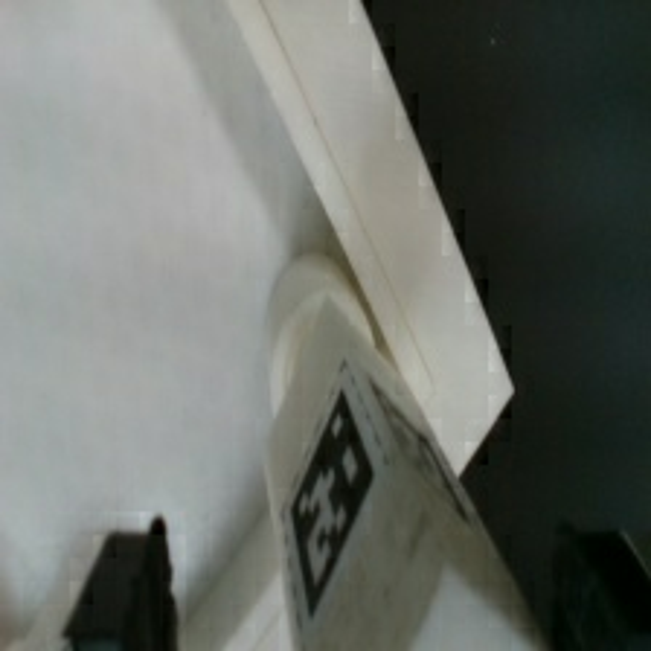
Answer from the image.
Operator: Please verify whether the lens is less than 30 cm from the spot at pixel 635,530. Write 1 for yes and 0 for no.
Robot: 1
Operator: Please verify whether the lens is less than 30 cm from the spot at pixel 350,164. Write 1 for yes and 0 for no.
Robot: 1
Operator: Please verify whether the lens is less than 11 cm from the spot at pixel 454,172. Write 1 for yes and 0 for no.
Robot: 0
